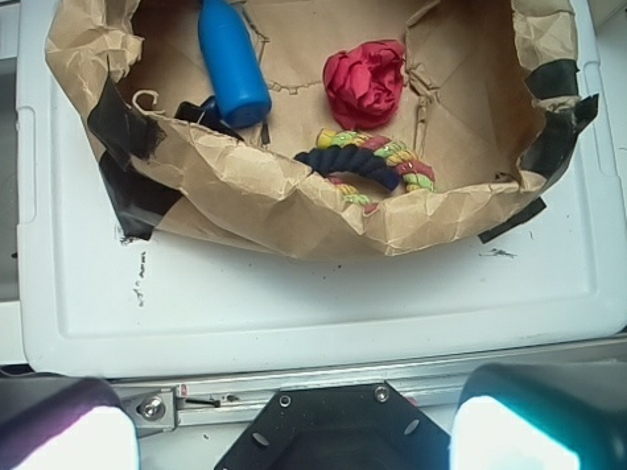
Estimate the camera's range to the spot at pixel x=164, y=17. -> 11.9 inches.
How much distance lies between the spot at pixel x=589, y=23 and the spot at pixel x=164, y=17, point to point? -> 11.7 inches.
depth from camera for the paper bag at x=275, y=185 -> 7.2 inches.
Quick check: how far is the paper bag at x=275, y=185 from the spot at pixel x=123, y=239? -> 5.9 inches.
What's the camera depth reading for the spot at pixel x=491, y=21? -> 10.7 inches.
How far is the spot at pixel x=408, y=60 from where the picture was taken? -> 11.8 inches.
